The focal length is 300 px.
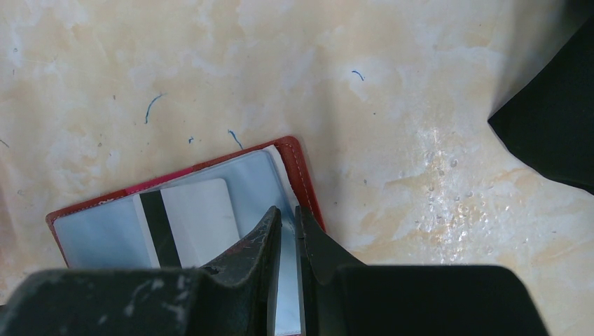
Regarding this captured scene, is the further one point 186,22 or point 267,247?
point 186,22

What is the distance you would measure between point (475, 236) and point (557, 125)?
58 mm

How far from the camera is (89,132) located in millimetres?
170

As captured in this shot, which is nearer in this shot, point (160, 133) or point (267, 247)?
point (267, 247)

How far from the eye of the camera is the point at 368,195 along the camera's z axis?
0.147m

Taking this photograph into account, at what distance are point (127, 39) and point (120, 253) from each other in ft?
0.390

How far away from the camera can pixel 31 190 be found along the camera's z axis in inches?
7.28

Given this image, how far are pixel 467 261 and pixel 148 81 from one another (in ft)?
0.606

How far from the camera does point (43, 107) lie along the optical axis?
17.3 centimetres

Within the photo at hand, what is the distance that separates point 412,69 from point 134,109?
143mm

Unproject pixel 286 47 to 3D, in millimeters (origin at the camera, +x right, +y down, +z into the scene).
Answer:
(-5, -58, 143)

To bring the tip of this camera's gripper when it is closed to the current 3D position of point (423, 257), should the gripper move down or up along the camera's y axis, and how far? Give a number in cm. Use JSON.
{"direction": "down", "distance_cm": 2.2}

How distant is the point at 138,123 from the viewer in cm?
16.4

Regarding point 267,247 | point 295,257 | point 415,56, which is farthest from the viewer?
point 295,257

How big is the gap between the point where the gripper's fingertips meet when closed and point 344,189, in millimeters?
29

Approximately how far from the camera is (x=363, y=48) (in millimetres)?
137

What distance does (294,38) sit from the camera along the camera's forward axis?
142 millimetres

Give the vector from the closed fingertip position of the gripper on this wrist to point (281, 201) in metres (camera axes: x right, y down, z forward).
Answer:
(-0.004, -0.004, 0.003)

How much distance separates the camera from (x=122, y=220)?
0.170 m

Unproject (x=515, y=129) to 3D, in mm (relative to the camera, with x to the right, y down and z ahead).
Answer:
(91, -17, 125)

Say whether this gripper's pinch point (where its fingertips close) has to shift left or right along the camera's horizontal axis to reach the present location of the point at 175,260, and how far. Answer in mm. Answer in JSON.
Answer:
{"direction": "left", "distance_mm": 64}

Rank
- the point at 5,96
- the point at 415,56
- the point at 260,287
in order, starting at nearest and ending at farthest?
the point at 260,287, the point at 415,56, the point at 5,96

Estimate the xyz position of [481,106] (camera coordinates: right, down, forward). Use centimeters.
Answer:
(8.1, -2.8, 13.2)

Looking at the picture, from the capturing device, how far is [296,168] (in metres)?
0.150

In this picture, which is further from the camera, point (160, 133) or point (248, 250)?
point (160, 133)

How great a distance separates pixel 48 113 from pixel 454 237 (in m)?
0.230

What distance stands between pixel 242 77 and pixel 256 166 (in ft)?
0.145
